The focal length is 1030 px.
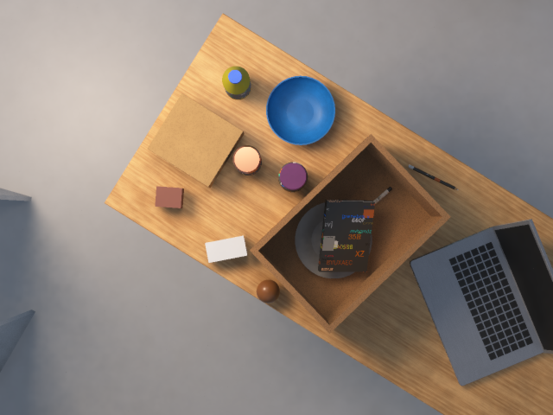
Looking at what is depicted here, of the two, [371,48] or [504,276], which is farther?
[371,48]

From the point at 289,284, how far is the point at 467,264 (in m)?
0.46

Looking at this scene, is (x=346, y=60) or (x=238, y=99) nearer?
(x=238, y=99)

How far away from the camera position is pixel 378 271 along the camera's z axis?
2438 millimetres

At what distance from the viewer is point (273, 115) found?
2.47 metres

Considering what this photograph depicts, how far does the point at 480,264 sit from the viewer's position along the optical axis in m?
2.48

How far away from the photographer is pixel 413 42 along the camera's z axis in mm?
3407

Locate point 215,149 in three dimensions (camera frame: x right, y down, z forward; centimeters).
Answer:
(-14.3, -13.7, 241.6)

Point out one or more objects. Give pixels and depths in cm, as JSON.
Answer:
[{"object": "block", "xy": [169, 197], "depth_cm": 243.9}, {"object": "book", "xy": [346, 235], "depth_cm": 242.4}]

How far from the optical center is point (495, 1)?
3.41 m

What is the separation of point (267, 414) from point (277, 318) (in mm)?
318

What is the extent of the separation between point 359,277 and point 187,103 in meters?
0.59

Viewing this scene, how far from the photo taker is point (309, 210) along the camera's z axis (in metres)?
2.47

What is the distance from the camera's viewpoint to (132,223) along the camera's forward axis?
340.2 centimetres

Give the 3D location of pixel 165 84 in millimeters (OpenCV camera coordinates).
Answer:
(-367, -407, 3406)

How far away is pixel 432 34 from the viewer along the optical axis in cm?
340.7

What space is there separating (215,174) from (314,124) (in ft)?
0.90

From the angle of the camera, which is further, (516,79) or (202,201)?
(516,79)
